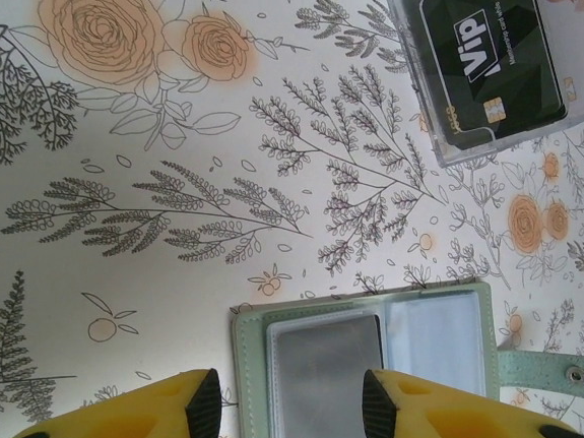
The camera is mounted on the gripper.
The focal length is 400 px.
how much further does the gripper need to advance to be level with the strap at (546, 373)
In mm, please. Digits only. 99
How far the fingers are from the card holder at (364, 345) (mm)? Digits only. 87
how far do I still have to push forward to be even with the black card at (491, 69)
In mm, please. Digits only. 155
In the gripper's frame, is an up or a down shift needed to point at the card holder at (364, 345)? down
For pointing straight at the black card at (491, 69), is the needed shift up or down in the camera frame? up
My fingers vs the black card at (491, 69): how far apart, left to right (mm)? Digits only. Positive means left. -105
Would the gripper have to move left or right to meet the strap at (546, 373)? right
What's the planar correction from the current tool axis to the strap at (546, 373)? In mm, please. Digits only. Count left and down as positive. -146, 92
